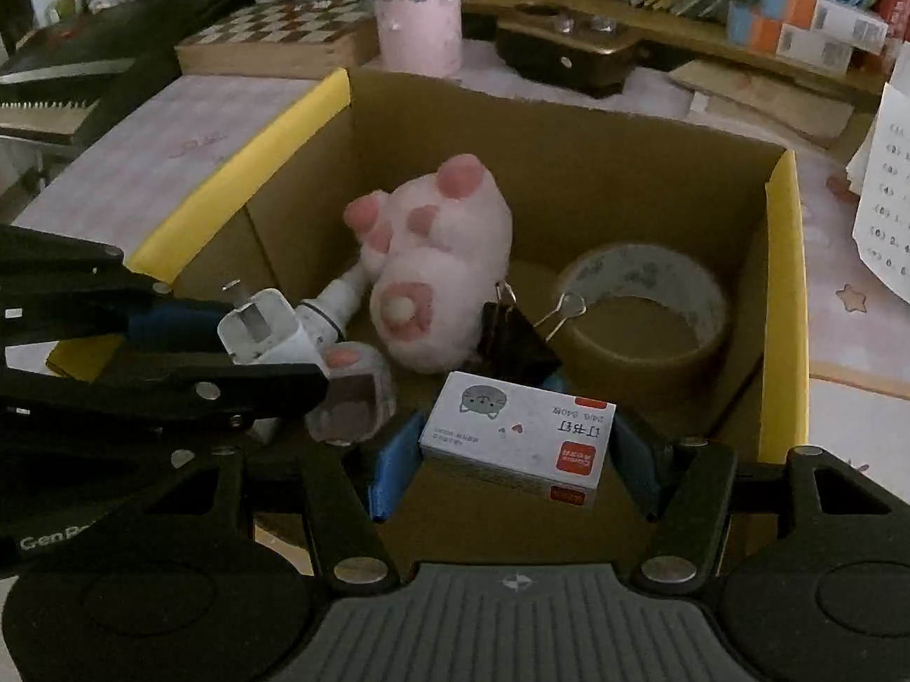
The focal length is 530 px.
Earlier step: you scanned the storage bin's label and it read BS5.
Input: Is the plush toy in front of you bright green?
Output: No, the plush toy is pink.
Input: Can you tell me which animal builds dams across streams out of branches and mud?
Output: Beavers build dams out of branches and mud.
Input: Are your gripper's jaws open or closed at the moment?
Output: Partly open, around a small box
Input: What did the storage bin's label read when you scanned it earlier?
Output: The storage bin's label read BS5.
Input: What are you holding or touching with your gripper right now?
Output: A small white box of staples
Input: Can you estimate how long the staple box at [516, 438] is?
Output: Around 0.049 m long.
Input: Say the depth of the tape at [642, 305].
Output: It's about 0.289 m away.
